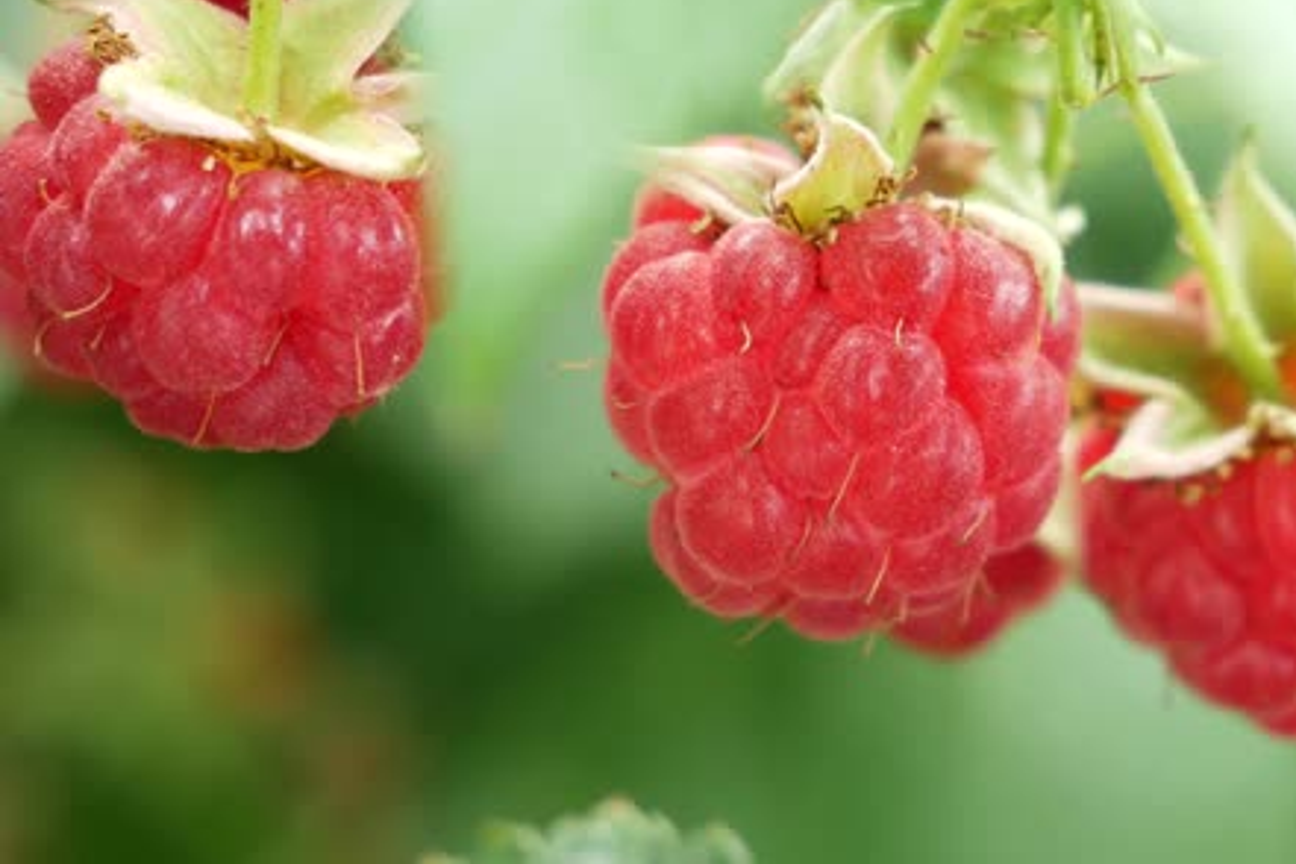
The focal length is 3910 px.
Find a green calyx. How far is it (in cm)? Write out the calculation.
Position in the image: (836, 189)
Opposite edges: (650, 151), (1059, 242)
Apparent size = sqrt((1059 - 650)^2 + (242 - 151)^2) = 419 px
Physical size ≈ 1.6 cm
Depth = focal length * physical size / apparent size = 3910 * 1.6 / 419 = 14.9 cm
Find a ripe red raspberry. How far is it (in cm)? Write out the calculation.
Position in the image: (839, 412)
Opposite edges: (603, 289), (1038, 524)
Apparent size = sqrt((1038 - 603)^2 + (524 - 289)^2) = 494 px
Physical size ≈ 1.9 cm
Depth = focal length * physical size / apparent size = 3910 * 1.9 / 494 = 15.0 cm
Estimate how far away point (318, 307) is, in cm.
14.7
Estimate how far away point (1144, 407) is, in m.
0.170
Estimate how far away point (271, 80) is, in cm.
14.5
